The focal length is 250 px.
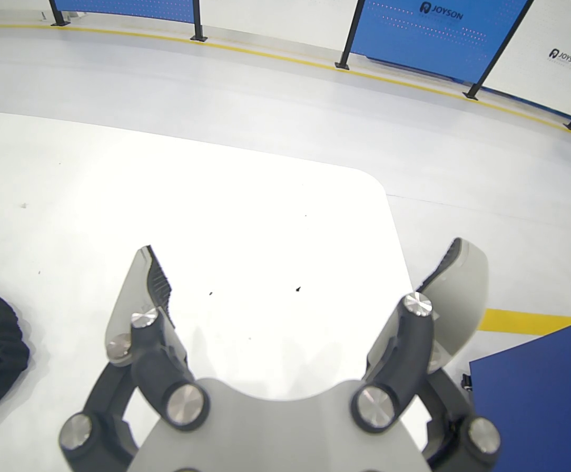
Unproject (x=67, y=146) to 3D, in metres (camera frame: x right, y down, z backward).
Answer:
(-0.325, -0.132, -0.360)

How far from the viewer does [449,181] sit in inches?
62.92

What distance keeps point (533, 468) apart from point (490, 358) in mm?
308

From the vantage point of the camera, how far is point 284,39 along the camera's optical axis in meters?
2.38

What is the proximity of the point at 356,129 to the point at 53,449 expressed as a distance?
1985 mm

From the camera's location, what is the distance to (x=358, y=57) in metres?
2.52

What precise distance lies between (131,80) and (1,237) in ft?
6.75

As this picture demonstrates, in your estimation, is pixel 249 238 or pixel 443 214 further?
pixel 443 214

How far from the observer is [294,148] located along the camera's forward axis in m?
1.56

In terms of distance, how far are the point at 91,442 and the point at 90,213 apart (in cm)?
31.1

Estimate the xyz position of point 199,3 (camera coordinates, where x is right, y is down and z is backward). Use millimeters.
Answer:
(-790, -2108, -2181)

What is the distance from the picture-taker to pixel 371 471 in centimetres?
4.8

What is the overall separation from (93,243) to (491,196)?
2.04 meters

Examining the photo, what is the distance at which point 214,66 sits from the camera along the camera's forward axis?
2.08m

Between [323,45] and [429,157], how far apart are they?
1.60 m

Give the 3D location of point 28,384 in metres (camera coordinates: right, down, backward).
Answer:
(-0.207, 0.119, -0.187)

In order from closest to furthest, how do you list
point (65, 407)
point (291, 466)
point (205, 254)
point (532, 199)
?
point (291, 466) → point (65, 407) → point (205, 254) → point (532, 199)

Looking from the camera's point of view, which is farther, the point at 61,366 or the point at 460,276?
the point at 61,366

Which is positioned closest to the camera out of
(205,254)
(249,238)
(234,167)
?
(205,254)

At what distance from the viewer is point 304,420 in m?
0.06

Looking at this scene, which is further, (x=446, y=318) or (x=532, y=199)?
(x=532, y=199)

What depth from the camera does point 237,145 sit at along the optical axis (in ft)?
4.90

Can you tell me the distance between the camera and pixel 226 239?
11.99 inches
